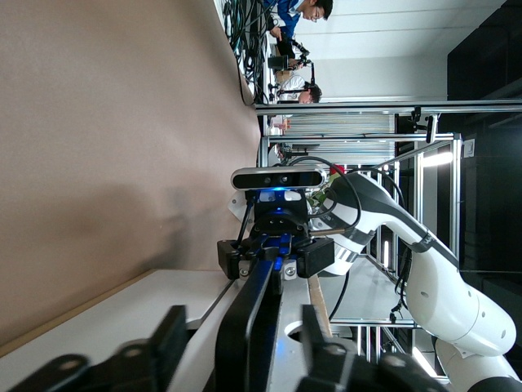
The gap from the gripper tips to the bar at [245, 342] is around 3 cm.
